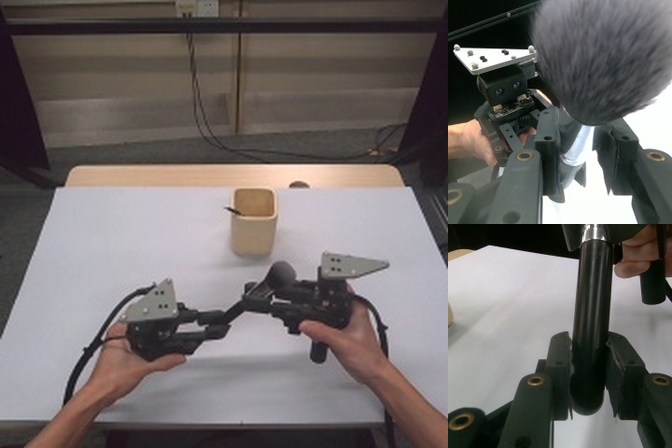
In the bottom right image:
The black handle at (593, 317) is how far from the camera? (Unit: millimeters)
Approximately 86mm.
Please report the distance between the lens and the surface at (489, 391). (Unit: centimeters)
Roughly 19.4cm from the viewpoint.
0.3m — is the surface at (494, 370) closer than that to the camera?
Yep.
